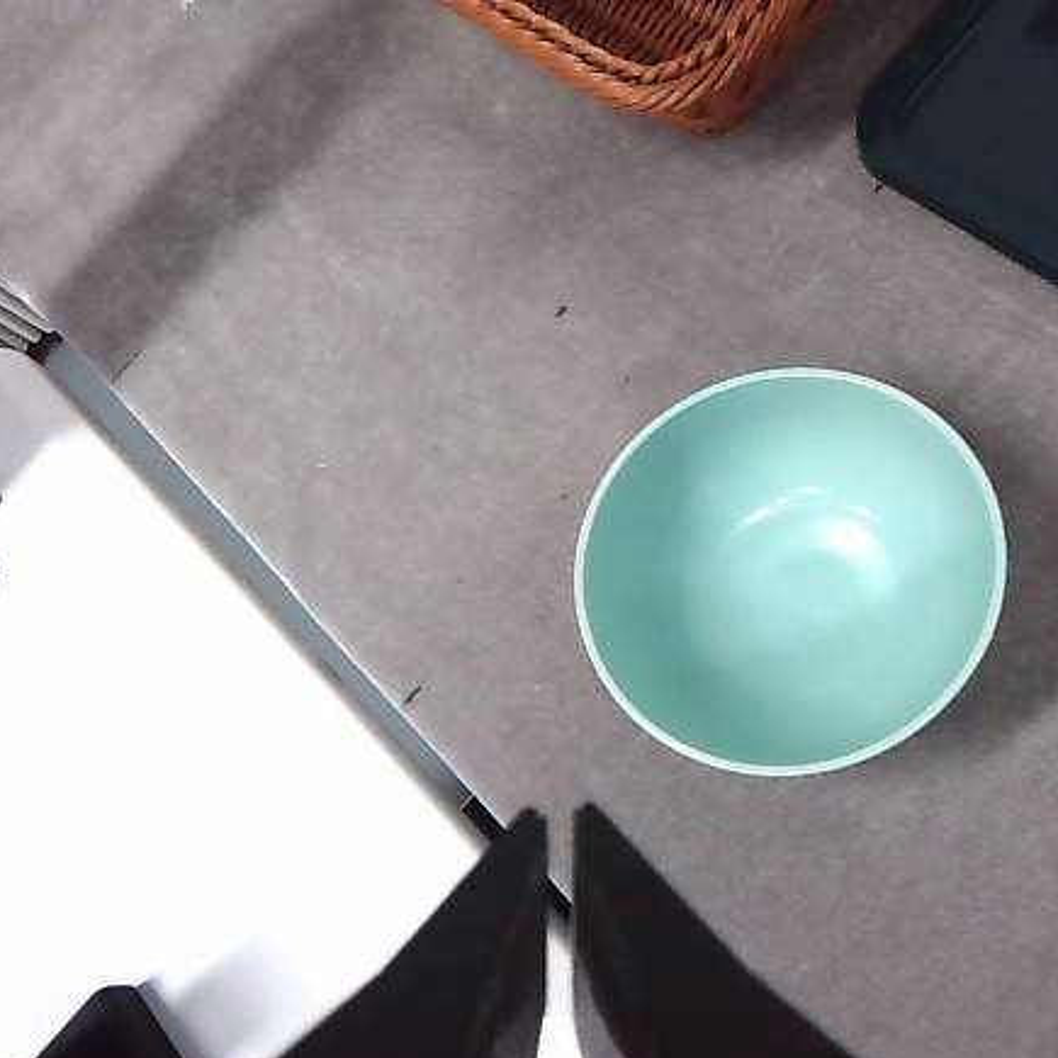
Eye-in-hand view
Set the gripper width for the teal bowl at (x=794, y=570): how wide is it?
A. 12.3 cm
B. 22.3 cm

A. 12.3 cm

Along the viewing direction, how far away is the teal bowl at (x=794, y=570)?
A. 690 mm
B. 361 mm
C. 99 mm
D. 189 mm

B. 361 mm

